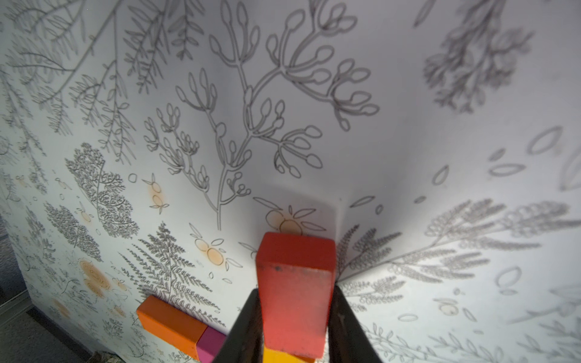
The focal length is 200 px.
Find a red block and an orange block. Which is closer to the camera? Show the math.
Red block: at (295, 260), depth ≈ 7.5 cm
Orange block: at (168, 323), depth ≈ 15.8 cm
Depths: 7.5 < 15.8
Answer: red block
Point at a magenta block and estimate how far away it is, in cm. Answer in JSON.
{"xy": [208, 345], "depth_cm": 15.0}
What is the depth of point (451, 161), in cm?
5.7
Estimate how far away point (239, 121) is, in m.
0.07
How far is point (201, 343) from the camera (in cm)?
15.1
